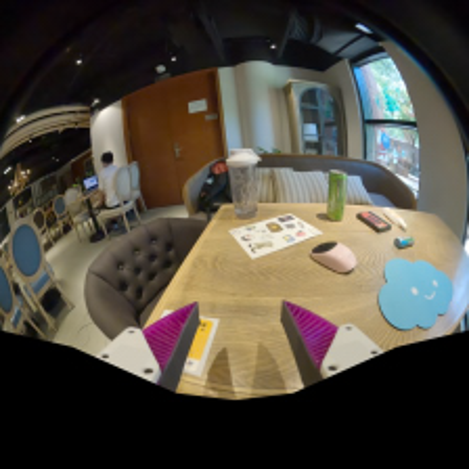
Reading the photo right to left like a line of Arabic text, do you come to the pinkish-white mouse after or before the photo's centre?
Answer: Before.
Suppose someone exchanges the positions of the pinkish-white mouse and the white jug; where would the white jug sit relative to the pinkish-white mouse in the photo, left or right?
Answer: Right.
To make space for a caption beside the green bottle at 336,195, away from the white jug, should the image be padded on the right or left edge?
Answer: Right.
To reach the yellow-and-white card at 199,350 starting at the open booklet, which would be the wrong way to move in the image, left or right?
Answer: Right.
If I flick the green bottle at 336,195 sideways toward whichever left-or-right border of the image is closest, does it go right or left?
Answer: Right.
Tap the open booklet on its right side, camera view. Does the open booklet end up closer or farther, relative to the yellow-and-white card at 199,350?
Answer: Closer.
